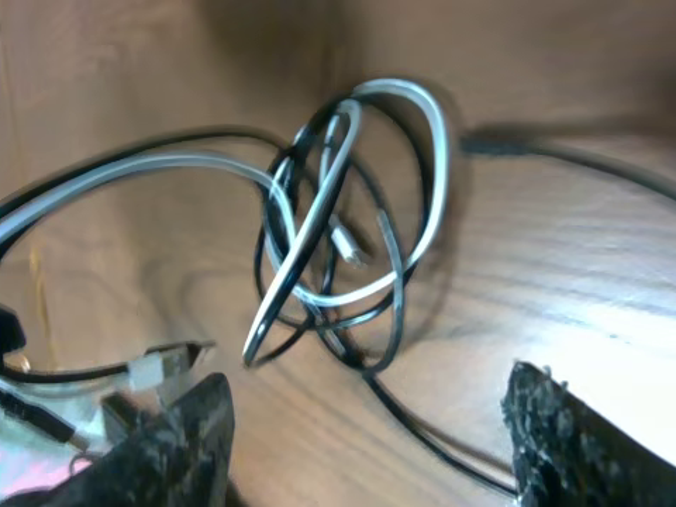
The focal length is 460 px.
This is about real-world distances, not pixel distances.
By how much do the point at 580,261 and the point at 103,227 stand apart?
512 millimetres

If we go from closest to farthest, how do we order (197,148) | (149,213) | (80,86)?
1. (197,148)
2. (149,213)
3. (80,86)

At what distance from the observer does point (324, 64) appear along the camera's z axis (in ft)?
0.745

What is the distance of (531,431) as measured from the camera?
8.5cm

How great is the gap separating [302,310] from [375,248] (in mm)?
74

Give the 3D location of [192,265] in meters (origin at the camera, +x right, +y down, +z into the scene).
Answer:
(-0.117, 0.010, 0.375)

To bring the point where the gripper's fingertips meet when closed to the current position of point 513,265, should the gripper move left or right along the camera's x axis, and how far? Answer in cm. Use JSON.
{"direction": "right", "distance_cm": 6.3}

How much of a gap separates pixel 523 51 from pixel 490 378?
0.126 m

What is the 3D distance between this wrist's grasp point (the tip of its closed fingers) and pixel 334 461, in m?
0.204

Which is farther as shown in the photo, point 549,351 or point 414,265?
point 414,265

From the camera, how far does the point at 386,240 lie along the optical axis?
8.45 inches

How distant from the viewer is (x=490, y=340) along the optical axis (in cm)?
18.4

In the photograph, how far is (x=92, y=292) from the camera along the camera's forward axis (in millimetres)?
606

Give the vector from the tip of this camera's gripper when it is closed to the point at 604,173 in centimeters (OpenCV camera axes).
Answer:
(8.2, -6.0, 4.8)

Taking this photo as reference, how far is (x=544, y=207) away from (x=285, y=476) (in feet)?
0.862

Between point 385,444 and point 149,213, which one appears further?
point 149,213

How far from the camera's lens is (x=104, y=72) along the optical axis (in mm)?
447

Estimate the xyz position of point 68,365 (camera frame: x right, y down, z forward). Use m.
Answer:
(-0.457, 0.190, 0.792)

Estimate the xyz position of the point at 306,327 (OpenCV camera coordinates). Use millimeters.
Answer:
(-18, 44, 271)

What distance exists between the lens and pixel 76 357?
2.414 ft

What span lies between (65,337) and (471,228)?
790 mm

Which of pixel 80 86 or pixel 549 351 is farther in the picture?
pixel 80 86

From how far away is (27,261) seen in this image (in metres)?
0.830

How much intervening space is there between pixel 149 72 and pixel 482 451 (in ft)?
1.185

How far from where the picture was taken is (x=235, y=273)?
325mm

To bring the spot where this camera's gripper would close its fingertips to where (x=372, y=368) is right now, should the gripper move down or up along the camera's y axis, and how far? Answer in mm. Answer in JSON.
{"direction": "down", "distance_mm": 25}

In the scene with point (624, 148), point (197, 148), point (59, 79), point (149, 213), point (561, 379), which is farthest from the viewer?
point (59, 79)
